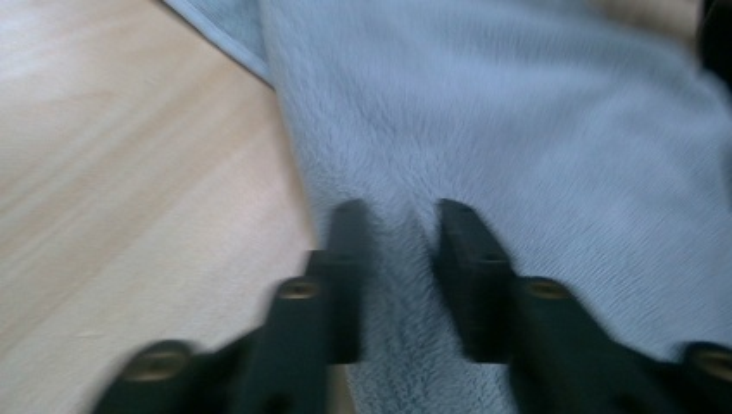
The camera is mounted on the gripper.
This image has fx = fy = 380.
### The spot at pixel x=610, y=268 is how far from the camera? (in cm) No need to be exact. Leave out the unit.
15

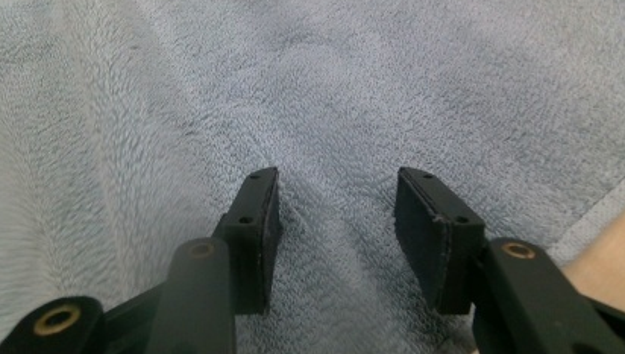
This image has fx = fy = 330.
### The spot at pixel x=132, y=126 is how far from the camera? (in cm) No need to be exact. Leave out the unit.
13

